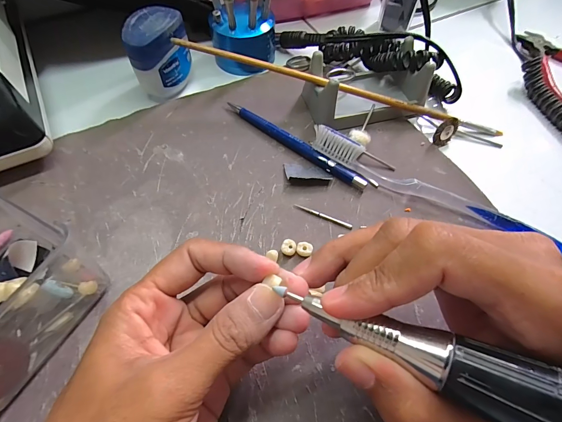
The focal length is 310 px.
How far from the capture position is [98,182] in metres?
0.234

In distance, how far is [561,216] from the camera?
233mm

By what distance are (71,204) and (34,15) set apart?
24.8cm

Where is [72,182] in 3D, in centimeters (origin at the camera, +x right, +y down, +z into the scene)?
(-15.2, -2.0, 23.2)

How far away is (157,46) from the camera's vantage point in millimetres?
242

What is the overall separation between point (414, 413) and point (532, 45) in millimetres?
394

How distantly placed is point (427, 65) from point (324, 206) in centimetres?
14.1

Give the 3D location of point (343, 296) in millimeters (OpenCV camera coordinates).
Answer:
(22, 30, 108)

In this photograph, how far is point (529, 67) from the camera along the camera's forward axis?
0.290 metres

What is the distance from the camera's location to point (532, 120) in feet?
0.926

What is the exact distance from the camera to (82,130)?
0.850 feet

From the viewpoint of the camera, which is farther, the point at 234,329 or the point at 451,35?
the point at 451,35

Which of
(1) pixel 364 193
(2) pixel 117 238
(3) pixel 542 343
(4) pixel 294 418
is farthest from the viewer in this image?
(1) pixel 364 193

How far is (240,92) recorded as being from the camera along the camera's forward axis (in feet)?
0.944

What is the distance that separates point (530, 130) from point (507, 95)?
4.6cm

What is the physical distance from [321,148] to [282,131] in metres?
0.037

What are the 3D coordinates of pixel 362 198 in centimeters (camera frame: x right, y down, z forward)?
(6.0, -0.9, 23.2)

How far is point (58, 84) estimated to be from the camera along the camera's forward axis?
0.288 metres

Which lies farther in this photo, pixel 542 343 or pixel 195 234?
pixel 195 234

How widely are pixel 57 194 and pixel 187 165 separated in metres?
0.092

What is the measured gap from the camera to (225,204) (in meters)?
0.226

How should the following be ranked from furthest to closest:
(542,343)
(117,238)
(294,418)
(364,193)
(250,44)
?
(250,44)
(364,193)
(117,238)
(294,418)
(542,343)

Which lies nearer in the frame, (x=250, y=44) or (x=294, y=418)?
(x=294, y=418)
